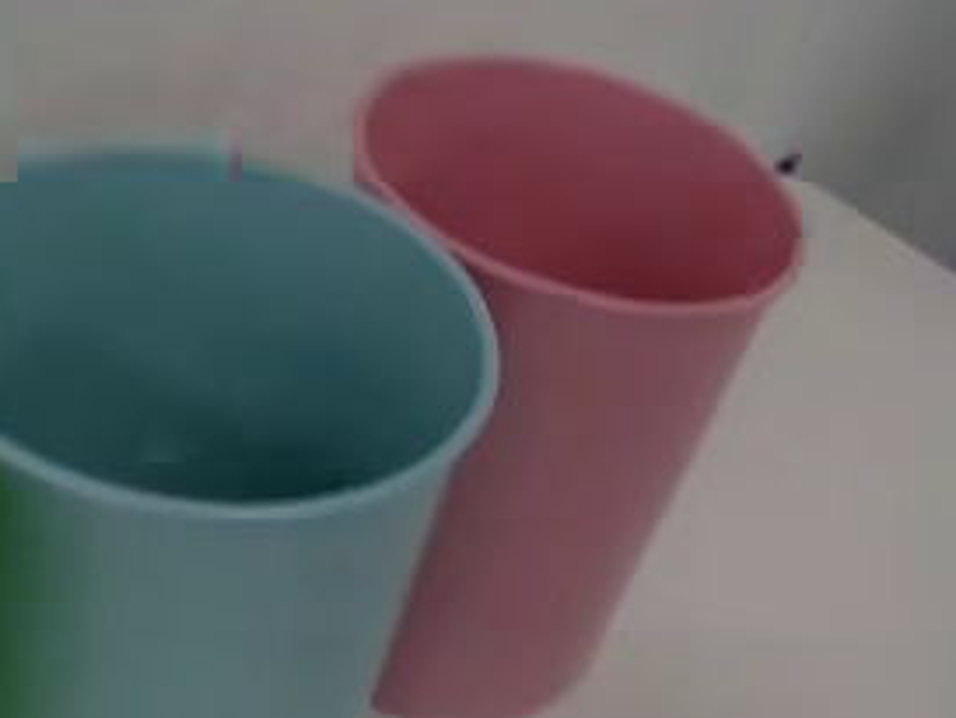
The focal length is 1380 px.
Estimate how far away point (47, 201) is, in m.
0.426
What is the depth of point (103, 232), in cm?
44.6
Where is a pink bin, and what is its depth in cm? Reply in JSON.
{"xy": [621, 271], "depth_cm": 59.4}
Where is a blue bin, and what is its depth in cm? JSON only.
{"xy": [201, 471], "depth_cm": 50.6}
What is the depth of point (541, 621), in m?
0.528
